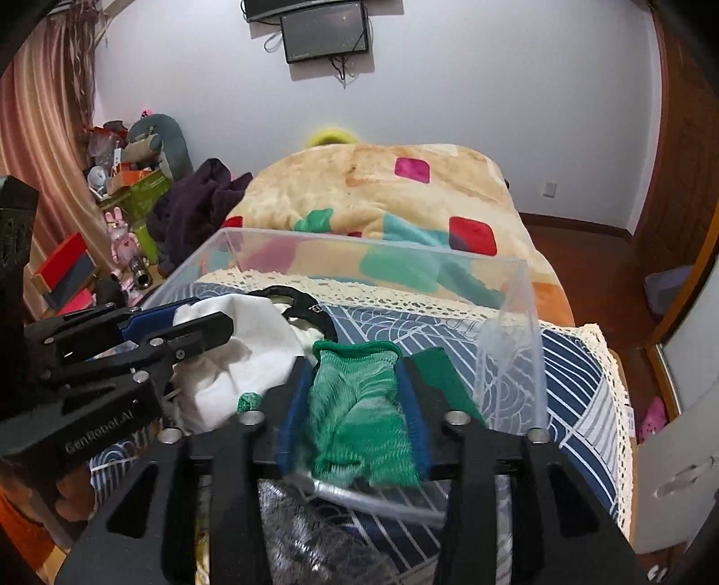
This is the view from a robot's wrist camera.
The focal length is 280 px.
Question: What distance separates the bed seen at 583,359 from the camera (inches)? Just the number.
Answer: 6.5

Question: Could you check if the black curved strap seen at 296,299 is closer to the camera than 3 inches?
Answer: no

Question: Camera distance of the spot at 506,445 (inches)? Just the number.
Answer: 2.5

Question: Estimate how far from the lens the green knitted glove seen at 355,404 is. I need it in inches. Just the number.
Answer: 4.5

